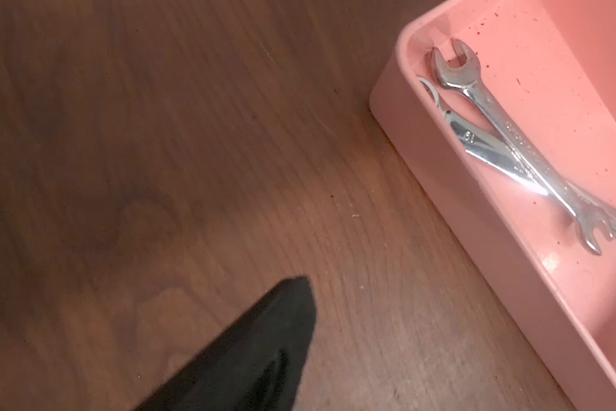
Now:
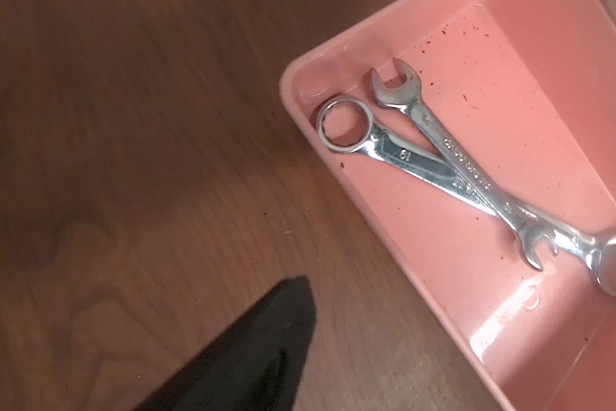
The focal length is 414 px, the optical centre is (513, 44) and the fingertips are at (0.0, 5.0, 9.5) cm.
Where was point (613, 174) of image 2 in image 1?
out of view
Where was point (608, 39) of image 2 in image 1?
out of view
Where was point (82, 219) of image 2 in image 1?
[143, 199]
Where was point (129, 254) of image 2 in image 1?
[194, 237]
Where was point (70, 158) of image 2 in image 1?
[129, 131]
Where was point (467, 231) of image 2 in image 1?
[526, 215]
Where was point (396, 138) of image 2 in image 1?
[460, 119]
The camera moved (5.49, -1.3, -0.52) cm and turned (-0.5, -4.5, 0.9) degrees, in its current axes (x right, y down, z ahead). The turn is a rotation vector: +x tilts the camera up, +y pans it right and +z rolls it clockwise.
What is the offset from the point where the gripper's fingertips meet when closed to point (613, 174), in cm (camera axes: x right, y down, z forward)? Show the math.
In image 1: out of view, so can't triangulate
Depth ≈ 28.9 cm
Right of the camera ≈ 7.0 cm
Down from the camera ≈ 8.5 cm
From the fingertips = (right, down, depth) − fingertips = (7.0, 8.5, 28.9) − (0.0, 5.0, 9.5) = (7.0, 3.5, 19.4) cm
Would the fingertips close on that exact spot? no
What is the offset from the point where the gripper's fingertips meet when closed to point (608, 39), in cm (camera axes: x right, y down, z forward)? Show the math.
In image 1: out of view, so can't triangulate
Depth ≈ 24.0 cm
Right of the camera = (x − centre x) × depth ÷ focal length = (608 − 513) × 24.0 ÷ 414 = 5.5 cm
Down from the camera = (y − centre y) × depth ÷ focal length = (39 − 44) × 24.0 ÷ 414 = -0.3 cm
From the fingertips = (right, down, depth) − fingertips = (5.5, -0.3, 24.0) − (0.0, 5.0, 9.5) = (5.5, -5.3, 14.5) cm
Would the fingertips close on that exact spot? no
